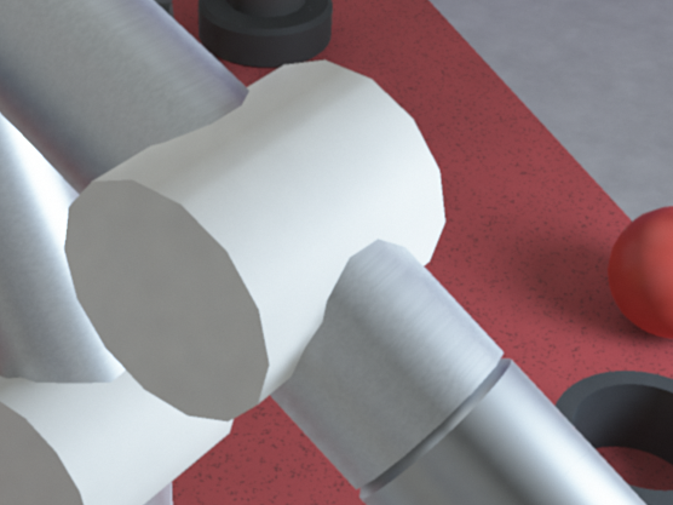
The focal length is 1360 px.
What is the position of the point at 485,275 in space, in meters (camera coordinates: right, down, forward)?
(0.096, 0.015, 0.875)

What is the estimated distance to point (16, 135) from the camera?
17.86 inches

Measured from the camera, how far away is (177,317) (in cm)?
35.3

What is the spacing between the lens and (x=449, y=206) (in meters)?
0.93

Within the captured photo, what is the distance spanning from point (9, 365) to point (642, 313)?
0.44 metres

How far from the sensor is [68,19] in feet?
1.23

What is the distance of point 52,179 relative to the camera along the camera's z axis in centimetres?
46.5

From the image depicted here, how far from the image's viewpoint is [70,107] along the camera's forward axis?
0.37 meters

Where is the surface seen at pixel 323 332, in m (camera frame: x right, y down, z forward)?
(-0.003, 0.021, 0.352)

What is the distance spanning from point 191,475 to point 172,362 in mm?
373

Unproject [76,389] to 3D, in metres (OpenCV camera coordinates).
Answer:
(-0.092, 0.049, 0.478)

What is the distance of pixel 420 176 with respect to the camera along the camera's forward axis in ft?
1.23

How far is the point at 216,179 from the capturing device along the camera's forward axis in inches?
13.30

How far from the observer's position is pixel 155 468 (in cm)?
49.3
